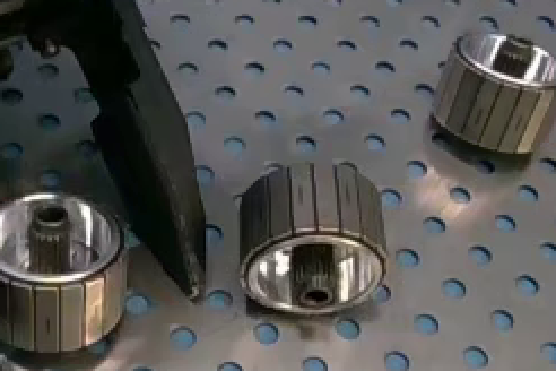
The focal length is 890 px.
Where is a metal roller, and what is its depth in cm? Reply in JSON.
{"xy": [310, 220], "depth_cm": 20.2}
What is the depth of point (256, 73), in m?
0.278
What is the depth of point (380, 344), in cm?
22.8
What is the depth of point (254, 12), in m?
0.290
